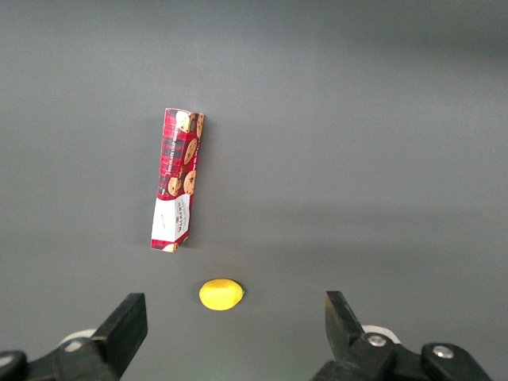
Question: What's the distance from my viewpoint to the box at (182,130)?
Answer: 46.6 cm.

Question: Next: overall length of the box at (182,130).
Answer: 22.7 cm.

